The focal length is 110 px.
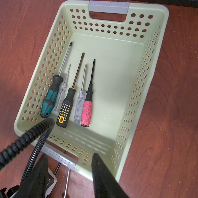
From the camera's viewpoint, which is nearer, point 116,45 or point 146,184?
point 146,184

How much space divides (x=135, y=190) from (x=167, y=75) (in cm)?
23.3

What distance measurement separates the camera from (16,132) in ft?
0.629

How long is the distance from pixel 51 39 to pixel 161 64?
0.254 m

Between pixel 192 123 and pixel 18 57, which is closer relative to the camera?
pixel 192 123

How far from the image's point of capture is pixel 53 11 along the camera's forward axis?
0.339 m

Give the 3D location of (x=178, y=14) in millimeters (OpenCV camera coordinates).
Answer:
(177, -183, 308)

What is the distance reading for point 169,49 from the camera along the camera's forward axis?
0.967 feet

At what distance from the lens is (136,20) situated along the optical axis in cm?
24.6

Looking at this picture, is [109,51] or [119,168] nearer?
[119,168]

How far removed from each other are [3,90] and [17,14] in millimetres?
276

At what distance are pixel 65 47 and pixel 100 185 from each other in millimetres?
306

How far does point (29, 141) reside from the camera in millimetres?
71

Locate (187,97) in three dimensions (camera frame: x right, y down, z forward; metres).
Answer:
(0.173, -0.002, 0.276)

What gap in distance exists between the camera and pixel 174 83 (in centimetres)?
28.1

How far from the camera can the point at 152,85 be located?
282 mm

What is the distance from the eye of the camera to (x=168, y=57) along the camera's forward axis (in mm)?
292

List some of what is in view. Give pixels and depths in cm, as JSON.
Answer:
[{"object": "pale green bin", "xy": [115, 69], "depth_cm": 28.9}]
